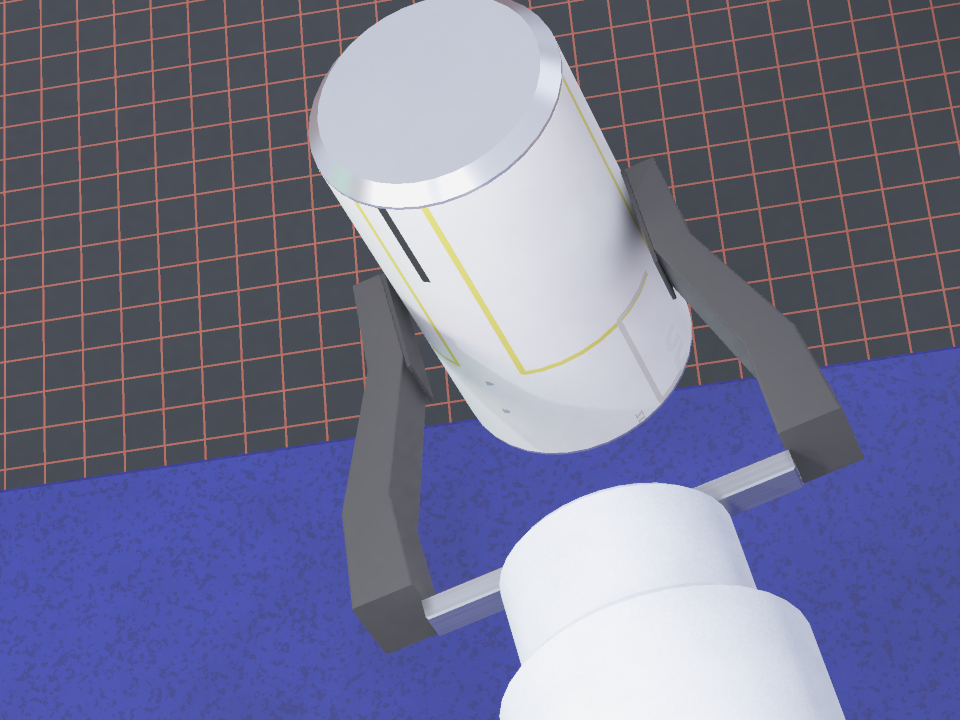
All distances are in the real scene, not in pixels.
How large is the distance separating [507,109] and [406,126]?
0.085ft

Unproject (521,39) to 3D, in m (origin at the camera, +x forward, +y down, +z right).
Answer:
(0.685, -0.078, 0.010)

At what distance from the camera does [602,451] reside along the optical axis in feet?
3.16

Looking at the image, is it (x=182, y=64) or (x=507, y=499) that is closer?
(x=507, y=499)

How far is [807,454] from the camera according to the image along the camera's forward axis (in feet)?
2.19

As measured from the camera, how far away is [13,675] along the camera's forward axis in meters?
0.96

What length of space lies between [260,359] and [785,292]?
361 mm

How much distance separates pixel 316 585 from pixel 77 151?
1.13 m

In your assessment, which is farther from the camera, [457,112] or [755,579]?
[755,579]

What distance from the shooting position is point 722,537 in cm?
64.6

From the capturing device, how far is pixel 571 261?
702 mm

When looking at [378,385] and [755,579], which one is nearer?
[378,385]

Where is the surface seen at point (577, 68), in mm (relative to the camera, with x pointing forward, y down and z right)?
(2004, -207, 69)

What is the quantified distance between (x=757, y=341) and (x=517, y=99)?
8.2 cm

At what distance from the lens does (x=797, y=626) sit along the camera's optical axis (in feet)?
2.06

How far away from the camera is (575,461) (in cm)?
96.2

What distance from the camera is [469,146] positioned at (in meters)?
0.67
